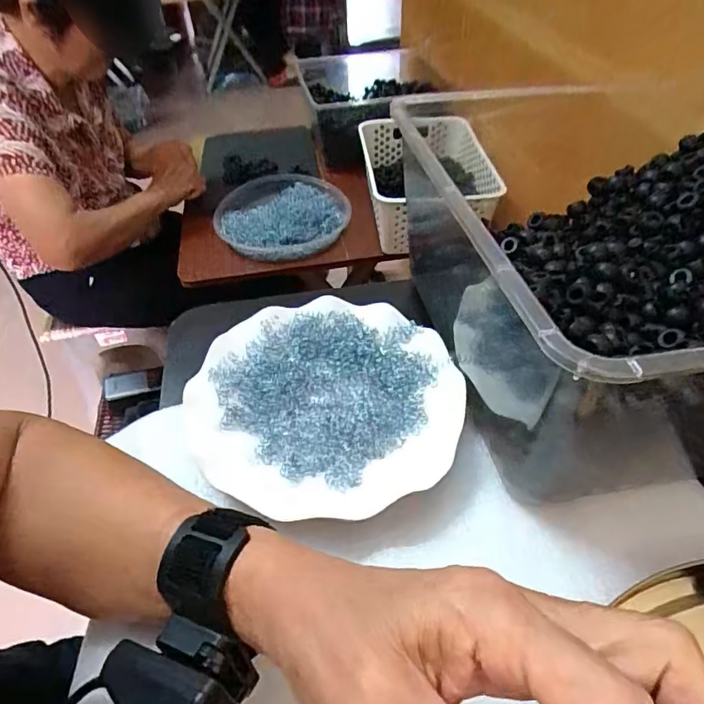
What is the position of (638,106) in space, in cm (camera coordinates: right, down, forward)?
(66.9, -57.4, 116.7)

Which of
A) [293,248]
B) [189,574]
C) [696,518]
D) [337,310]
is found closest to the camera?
[189,574]

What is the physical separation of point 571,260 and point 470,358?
108 mm

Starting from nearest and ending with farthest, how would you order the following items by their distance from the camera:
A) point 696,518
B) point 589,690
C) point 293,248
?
point 589,690
point 696,518
point 293,248

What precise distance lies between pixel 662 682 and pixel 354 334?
27.8 centimetres

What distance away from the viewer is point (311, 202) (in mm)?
932

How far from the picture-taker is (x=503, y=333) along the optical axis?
14.52 inches

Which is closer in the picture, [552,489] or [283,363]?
[552,489]

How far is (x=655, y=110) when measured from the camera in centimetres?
117.4

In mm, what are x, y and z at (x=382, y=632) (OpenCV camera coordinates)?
(9, 83, 148)

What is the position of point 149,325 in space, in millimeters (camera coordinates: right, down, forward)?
(-448, -58, 1104)

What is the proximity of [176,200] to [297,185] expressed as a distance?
0.235 meters

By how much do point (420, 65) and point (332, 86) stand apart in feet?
0.743

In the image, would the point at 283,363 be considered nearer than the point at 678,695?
No

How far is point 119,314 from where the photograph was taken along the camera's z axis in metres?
1.074

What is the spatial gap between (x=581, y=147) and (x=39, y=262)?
1.238m

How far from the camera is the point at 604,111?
1.141 m

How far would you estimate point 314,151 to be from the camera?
109.1 cm

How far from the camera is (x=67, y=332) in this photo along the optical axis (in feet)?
3.566

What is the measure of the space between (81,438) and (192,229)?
0.834m

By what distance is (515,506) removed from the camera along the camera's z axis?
0.304 metres

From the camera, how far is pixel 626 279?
34.9 centimetres
